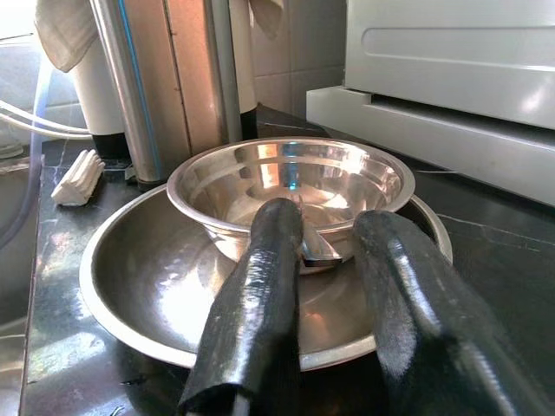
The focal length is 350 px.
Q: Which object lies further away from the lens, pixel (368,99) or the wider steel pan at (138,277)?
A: pixel (368,99)
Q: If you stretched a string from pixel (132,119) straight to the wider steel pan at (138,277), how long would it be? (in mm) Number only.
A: 173
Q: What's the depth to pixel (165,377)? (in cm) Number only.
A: 15.4
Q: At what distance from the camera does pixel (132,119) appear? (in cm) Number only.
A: 31.1
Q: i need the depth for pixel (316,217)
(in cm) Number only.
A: 22.8
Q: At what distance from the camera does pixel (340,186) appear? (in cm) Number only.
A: 23.7
